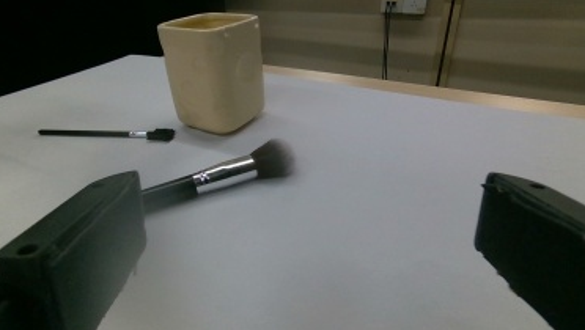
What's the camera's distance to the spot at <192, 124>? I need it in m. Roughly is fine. Depth: 0.37 m.
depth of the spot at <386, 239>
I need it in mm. Roughly 225 mm.
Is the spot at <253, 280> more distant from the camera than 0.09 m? Yes
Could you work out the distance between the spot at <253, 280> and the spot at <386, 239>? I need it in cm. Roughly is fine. I'd say 9 cm.
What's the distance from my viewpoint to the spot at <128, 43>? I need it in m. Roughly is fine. Roughly 1.28 m.
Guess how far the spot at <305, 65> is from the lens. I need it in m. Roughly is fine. It's roughly 1.69 m from the lens.
